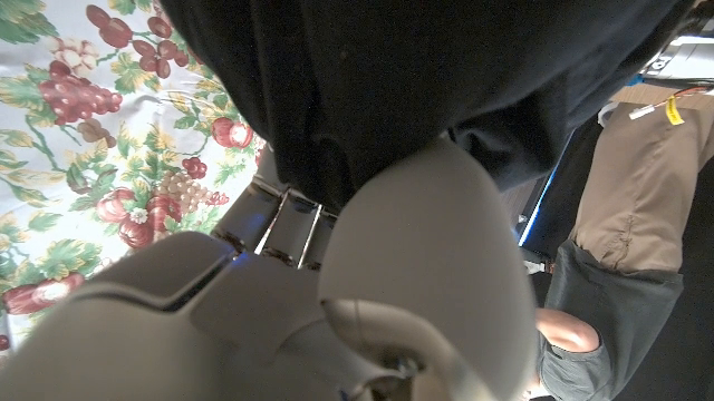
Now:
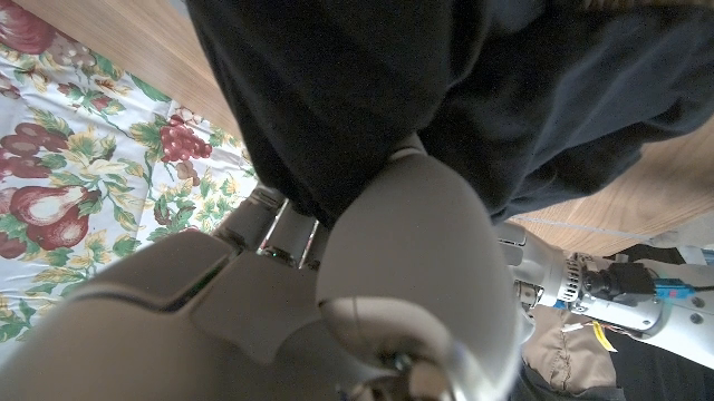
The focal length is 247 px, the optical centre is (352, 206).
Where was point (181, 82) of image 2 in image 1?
out of view
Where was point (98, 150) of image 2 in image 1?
out of view
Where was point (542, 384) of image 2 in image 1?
[591, 263]
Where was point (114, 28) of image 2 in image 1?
out of view
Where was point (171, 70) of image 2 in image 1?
out of view
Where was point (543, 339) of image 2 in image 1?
[605, 223]
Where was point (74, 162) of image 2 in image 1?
out of view
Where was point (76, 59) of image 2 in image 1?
out of view
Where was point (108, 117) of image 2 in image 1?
out of view
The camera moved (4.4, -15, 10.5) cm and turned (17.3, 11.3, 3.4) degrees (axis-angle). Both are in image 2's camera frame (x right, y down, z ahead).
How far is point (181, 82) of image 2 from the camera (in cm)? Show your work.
Same point in image 1: out of view, so can't triangulate
Depth ≈ 37.4 cm
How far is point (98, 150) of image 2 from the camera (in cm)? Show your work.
Same point in image 1: out of view, so can't triangulate
Depth ≈ 38.8 cm
